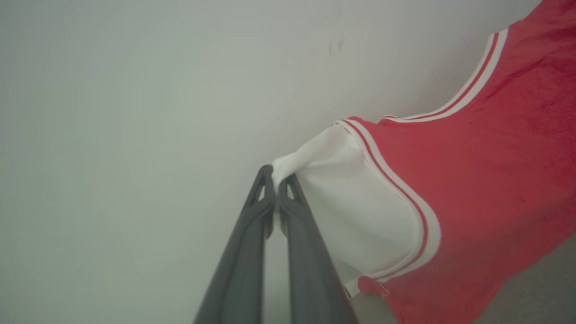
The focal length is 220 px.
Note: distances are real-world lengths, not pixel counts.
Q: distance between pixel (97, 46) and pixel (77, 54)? About 0.022 m apart.
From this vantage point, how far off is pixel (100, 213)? Roughly 0.291 m.
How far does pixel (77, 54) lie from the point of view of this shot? The camera is 0.212 m from pixel (77, 54).
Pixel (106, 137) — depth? 0.250 m, roughly.
